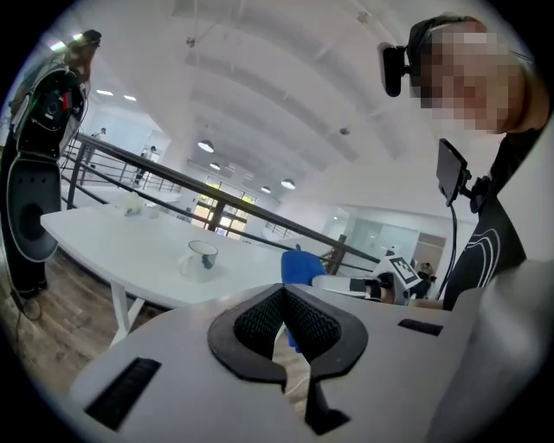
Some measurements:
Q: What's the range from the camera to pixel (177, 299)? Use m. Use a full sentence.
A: From the viewpoint of this photo, pixel (177, 299) is 0.23m away.
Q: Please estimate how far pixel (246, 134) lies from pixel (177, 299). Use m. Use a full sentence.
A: Pixel (246, 134) and pixel (177, 299) are 5.78m apart.
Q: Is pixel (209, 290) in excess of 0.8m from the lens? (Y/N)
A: N
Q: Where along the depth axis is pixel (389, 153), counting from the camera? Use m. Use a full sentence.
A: The distance between the lens and pixel (389, 153) is 2.81m.
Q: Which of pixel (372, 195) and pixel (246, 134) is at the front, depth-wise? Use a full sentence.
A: Between pixel (246, 134) and pixel (372, 195), the nearer to the camera turns out to be pixel (372, 195).
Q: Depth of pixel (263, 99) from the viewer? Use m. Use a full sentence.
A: The picture puts pixel (263, 99) at a depth of 2.98m.
